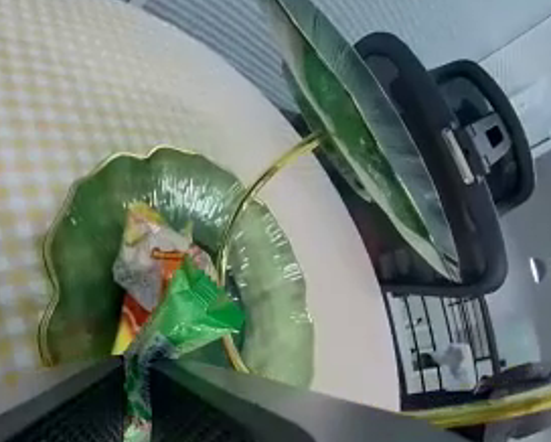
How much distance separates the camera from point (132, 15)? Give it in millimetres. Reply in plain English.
Along the camera's viewing axis, point (132, 15) is 354 millimetres out.
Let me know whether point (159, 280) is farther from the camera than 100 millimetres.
Yes
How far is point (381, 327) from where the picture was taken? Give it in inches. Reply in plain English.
Seen from the camera, point (381, 327) lies at a depth of 26.0 inches.
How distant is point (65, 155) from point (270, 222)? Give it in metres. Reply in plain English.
The vector from point (270, 222) to point (65, 155) has a length of 0.204 metres.
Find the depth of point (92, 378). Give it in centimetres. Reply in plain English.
Looking through the camera, point (92, 378) is about 8.0 centimetres away.
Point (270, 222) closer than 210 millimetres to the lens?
No
